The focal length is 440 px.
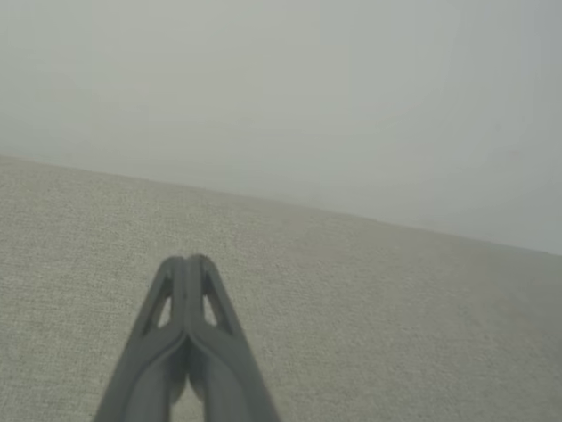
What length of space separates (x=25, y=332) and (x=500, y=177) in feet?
2.347

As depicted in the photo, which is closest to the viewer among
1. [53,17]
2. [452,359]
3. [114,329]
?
[114,329]

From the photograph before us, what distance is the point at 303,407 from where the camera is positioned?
9.21 inches

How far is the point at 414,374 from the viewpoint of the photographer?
0.935 ft

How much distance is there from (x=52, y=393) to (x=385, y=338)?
0.214m

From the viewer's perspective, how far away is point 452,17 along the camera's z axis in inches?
23.38

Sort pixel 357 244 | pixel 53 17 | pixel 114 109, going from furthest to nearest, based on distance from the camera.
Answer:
pixel 114 109
pixel 53 17
pixel 357 244

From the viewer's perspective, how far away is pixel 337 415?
0.237 metres

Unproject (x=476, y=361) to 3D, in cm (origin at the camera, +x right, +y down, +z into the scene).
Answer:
(13.2, 10.4, 31.7)

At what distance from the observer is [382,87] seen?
61.8 cm

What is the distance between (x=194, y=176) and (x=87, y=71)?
194 mm

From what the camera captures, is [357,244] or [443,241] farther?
[443,241]

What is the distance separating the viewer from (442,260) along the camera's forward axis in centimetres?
44.4

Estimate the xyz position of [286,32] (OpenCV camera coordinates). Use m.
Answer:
(0.004, -0.217, 0.551)

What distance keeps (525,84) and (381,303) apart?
1.573 feet

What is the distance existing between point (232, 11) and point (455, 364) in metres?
0.438

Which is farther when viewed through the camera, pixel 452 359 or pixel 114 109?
pixel 114 109

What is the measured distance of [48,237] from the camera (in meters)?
0.288

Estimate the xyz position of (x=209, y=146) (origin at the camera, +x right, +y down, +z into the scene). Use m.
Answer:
(-0.098, -0.089, 0.597)

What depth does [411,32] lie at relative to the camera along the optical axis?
59.0cm

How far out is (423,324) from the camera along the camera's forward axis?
1.103 ft

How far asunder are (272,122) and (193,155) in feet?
0.382

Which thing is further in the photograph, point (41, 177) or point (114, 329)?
point (41, 177)
